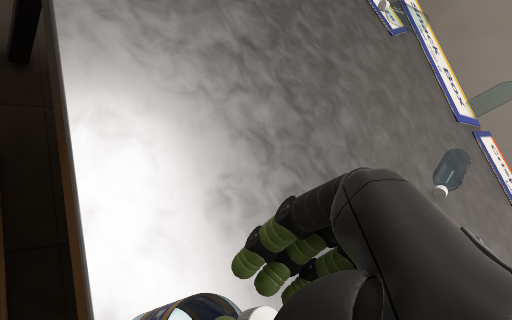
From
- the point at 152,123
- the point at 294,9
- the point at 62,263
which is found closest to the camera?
the point at 152,123

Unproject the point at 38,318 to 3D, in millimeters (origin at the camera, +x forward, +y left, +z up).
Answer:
(934, 551, -401)

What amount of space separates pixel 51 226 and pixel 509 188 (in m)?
1.403

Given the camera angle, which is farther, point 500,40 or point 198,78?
point 500,40

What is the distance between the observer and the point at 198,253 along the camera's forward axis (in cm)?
46.8

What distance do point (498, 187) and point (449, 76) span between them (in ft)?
1.384

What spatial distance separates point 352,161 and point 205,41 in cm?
37.2

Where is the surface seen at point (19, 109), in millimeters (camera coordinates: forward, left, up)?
(1126, 722, 154)

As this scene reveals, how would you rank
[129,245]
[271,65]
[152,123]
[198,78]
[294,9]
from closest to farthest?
[129,245]
[152,123]
[198,78]
[271,65]
[294,9]

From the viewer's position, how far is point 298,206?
6.51 inches

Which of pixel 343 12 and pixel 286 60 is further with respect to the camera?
pixel 343 12

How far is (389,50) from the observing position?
3.686ft

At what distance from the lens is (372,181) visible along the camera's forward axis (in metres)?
0.124

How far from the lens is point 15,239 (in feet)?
3.207

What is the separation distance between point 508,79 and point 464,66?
26.5 cm

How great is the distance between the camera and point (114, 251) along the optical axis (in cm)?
41.0

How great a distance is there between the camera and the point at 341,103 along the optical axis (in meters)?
0.827

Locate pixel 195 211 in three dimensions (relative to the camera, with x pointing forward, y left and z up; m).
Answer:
(0.492, 0.081, -0.069)

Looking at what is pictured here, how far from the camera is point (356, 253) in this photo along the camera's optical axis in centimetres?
10.9

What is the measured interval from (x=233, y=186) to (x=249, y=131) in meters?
0.114

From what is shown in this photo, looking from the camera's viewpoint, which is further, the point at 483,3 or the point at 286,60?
the point at 483,3

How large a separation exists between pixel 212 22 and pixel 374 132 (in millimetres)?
440

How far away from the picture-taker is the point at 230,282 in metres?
0.477
